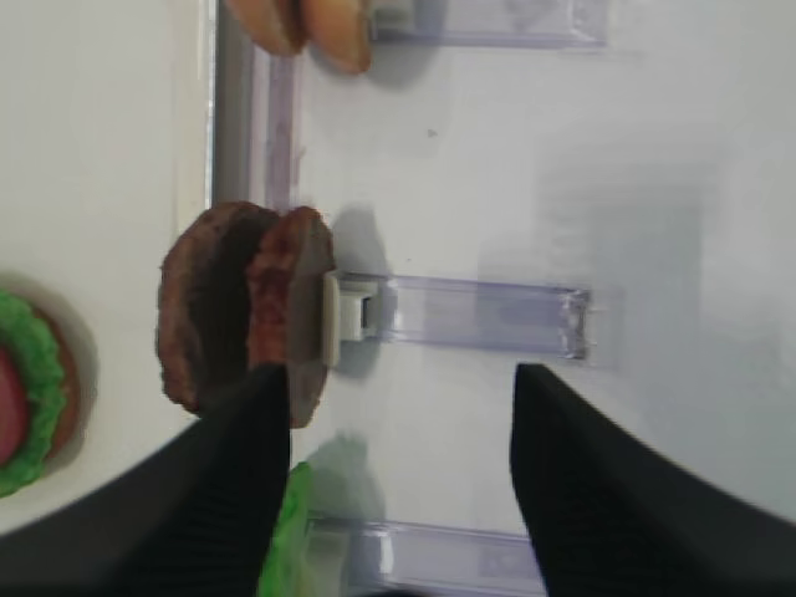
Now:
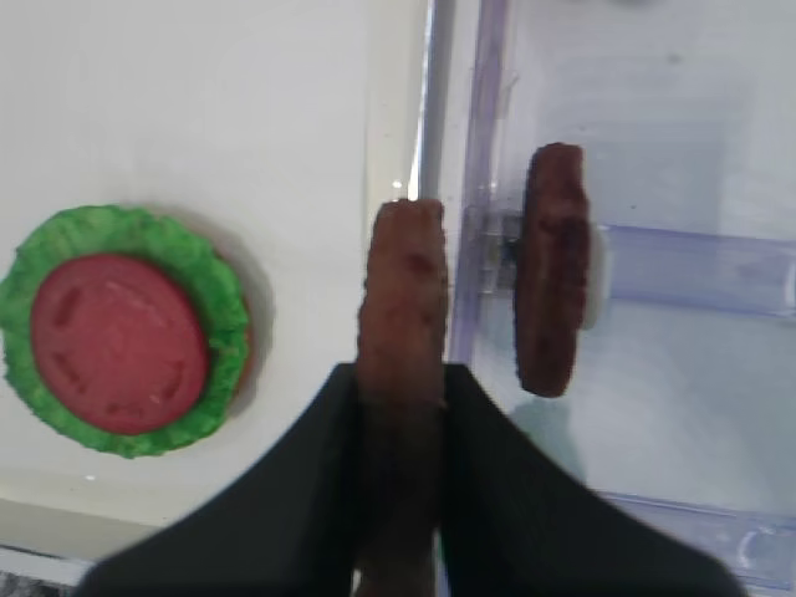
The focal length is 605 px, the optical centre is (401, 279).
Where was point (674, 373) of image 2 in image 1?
[458, 410]
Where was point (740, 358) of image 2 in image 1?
[514, 395]
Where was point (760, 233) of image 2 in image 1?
[519, 281]
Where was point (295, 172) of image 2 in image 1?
[114, 237]
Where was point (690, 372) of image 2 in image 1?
[472, 409]
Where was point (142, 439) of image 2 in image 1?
out of view
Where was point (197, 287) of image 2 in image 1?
[17, 344]
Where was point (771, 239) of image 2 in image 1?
[529, 286]
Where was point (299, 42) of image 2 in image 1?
[115, 125]
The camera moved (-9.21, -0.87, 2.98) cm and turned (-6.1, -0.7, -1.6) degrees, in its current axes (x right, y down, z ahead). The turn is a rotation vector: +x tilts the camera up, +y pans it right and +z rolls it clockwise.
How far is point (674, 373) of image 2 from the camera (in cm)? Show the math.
In image 1: (458, 410)
Lens distortion: small
Corrected for the turn = (458, 410) rotated by (6.1, 0.7, 1.6) degrees = (462, 346)
Parallax in x = 462 - 674 = -212 px
Pixels from centre = 462 - 401 = 61 px
Depth = (focal length * move right - pixels from centre * move ahead) / parallax = (605 * (-9.21) - 61 * 2.98) / (-212) = (-5572.05 - 181.78) / (-212) = -5753.83 / (-212) = 27.1 cm
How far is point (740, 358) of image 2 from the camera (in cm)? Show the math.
In image 1: (514, 395)
Lens distortion: small
Corrected for the turn = (514, 395) rotated by (6.1, 0.7, 1.6) degrees = (518, 333)
Parallax in x = 518 - 740 = -222 px
Pixels from centre = 518 - 401 = 117 px
Depth = (focal length * move right - pixels from centre * move ahead) / parallax = (605 * (-9.21) - 117 * 2.98) / (-222) = (-5572.05 - 348.66) / (-222) = -5920.71 / (-222) = 26.7 cm
